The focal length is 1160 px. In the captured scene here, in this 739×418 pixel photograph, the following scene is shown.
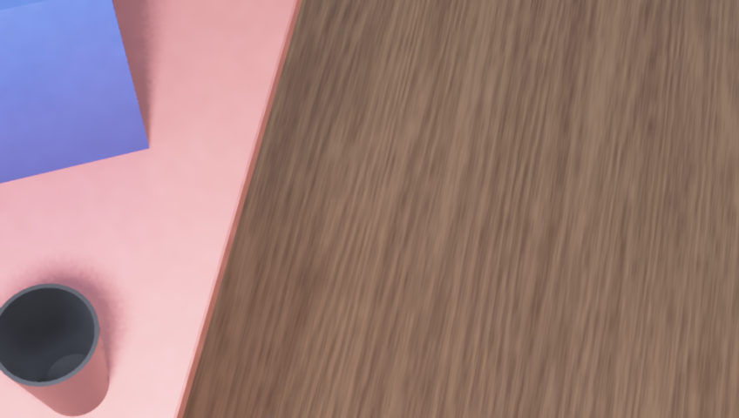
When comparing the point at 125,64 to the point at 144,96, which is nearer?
the point at 125,64

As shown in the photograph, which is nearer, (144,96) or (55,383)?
(55,383)

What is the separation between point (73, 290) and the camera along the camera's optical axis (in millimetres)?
767

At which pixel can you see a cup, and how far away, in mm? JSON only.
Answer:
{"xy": [54, 348], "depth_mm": 843}

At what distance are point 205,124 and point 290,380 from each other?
2.754 ft

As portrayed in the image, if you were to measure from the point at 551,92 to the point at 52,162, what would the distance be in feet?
3.922

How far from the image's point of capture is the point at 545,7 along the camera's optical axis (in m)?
2.035

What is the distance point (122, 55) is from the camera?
0.814 metres

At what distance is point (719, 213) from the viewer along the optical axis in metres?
1.881

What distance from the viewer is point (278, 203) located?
1.849 metres

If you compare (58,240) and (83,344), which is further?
(58,240)

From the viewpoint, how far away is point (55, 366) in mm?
857

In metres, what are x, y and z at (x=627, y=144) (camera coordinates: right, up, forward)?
(0.428, 0.108, 1.927)

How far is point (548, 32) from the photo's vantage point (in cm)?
201.3

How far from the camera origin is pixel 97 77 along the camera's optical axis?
2.721 ft

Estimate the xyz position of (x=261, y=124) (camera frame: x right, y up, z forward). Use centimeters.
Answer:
(-8.9, 7.0, 96.1)

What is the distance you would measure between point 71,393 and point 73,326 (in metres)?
0.059

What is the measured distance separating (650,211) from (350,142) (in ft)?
1.637
